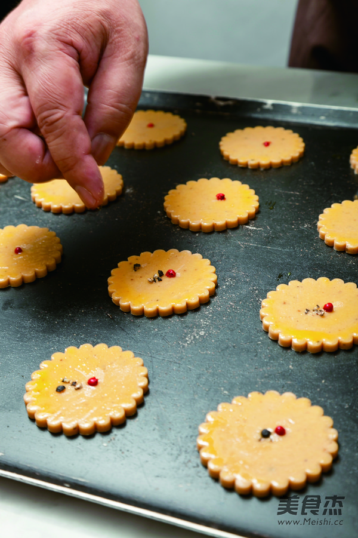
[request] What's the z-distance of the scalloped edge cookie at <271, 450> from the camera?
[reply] 33.5 cm
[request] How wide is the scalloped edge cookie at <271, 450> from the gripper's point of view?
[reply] 6.0 cm
